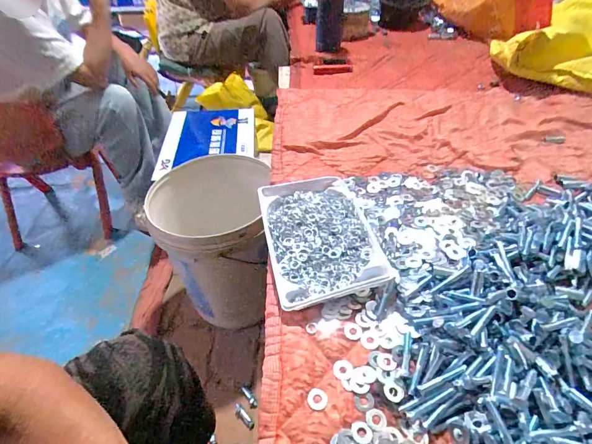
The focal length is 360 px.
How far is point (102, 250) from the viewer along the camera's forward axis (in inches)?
44.02

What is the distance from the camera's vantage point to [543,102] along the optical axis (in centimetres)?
74.9

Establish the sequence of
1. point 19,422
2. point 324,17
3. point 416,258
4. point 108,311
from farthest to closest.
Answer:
point 108,311 > point 324,17 > point 416,258 > point 19,422

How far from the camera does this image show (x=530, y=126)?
0.71 m

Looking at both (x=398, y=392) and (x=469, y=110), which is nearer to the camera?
(x=398, y=392)

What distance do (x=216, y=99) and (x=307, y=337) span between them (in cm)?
103.4

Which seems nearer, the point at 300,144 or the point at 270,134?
the point at 300,144

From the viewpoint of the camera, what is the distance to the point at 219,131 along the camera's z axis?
41.95 inches

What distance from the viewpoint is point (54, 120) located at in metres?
0.87

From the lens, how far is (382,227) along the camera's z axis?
21.59 inches

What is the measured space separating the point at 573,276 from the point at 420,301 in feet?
0.69

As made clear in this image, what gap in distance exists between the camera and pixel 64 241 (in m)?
1.16

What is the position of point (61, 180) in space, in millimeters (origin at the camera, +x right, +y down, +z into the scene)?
(-785, -138, 1213)

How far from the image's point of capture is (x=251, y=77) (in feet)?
4.31

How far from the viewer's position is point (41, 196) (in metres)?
1.20

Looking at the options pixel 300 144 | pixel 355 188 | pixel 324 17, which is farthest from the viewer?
pixel 324 17

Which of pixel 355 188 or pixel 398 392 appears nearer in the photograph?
pixel 398 392

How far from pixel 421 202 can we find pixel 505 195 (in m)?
0.14

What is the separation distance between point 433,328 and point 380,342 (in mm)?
64

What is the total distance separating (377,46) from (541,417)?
837 millimetres

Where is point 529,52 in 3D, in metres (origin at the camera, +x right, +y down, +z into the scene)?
(0.492, -0.359, 0.767)

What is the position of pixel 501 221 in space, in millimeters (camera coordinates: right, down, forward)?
(298, -1, 528)

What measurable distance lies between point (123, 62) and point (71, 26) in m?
0.13
